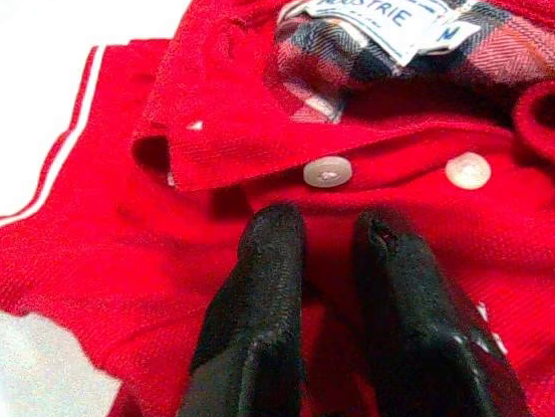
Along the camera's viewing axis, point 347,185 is 10.6 cm out.
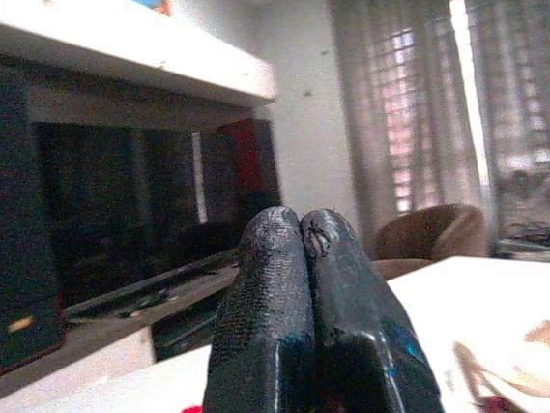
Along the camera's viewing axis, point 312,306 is 6.5 cm out.
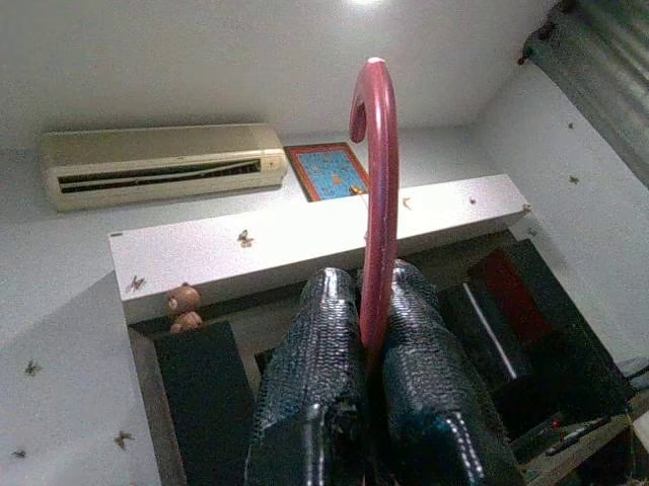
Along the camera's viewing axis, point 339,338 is 6.3 cm out.
